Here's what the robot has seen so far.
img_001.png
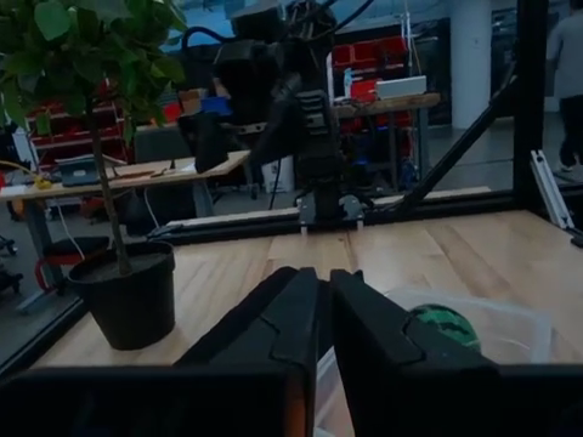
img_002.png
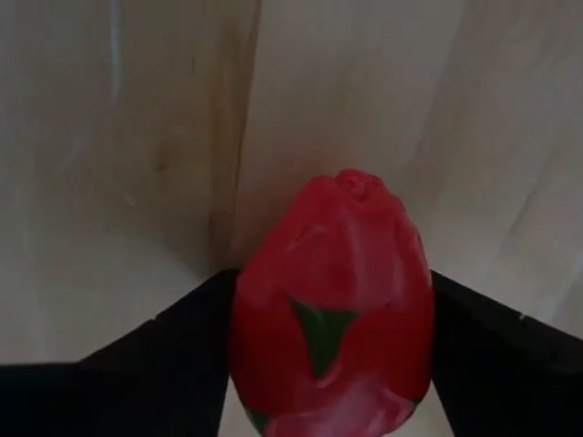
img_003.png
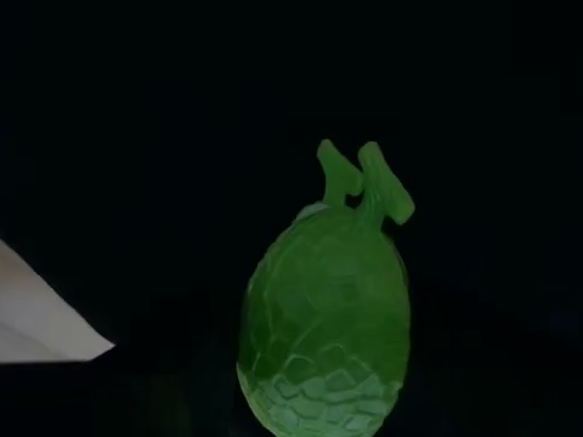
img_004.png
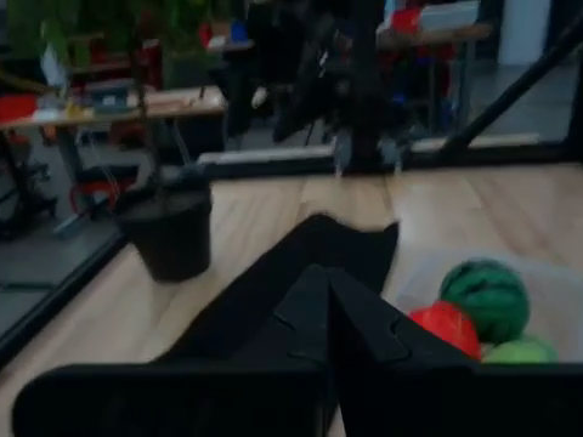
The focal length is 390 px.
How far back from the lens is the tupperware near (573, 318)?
roughly 27.3 cm
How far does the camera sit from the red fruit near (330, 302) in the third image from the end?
roughly 7.1 cm
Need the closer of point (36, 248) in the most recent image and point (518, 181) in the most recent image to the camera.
point (518, 181) in the most recent image
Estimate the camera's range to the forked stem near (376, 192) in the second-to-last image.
roughly 9.2 cm
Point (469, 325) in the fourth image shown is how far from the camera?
roughly 25.3 cm
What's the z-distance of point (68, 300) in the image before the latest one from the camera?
roughly 12.5 cm
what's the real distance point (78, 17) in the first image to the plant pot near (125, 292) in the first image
roughly 27.5 cm
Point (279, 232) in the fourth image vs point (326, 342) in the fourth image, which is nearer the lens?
point (326, 342) in the fourth image
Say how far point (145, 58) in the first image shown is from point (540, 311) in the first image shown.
roughly 49.0 cm
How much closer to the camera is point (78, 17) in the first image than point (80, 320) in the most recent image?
13.0 cm
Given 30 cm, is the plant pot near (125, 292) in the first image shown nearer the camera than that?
nope
